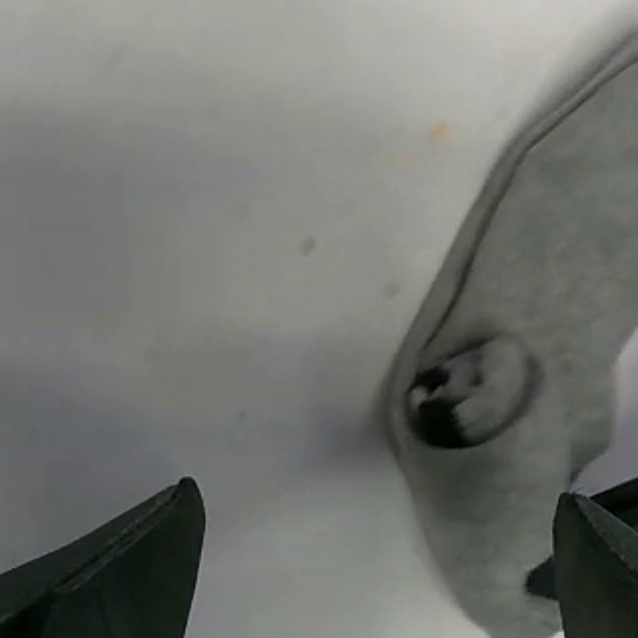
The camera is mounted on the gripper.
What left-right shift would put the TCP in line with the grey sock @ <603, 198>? 2.3 inches right.
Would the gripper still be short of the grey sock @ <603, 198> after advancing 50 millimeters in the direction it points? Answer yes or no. Yes.
